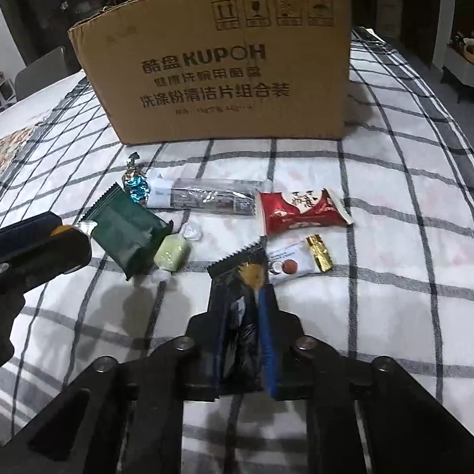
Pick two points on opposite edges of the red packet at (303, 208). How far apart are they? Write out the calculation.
True size: about 4.9 cm
Edge pixels: (263, 215), (336, 204)
Size in pixels = sqrt((336 - 263)^2 + (215 - 204)^2) = 74 px
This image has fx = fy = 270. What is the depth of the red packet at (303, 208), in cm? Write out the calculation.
Distance from the camera = focal length * true size / size in pixels = 270 * 4.9 / 74 = 17.9 cm
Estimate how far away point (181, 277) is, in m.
0.17
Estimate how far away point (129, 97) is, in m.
0.21
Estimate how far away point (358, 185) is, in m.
0.20
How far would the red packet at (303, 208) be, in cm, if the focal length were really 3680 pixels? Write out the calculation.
Distance from the camera = focal length * true size / size in pixels = 3680 * 4.9 / 74 = 243.7 cm
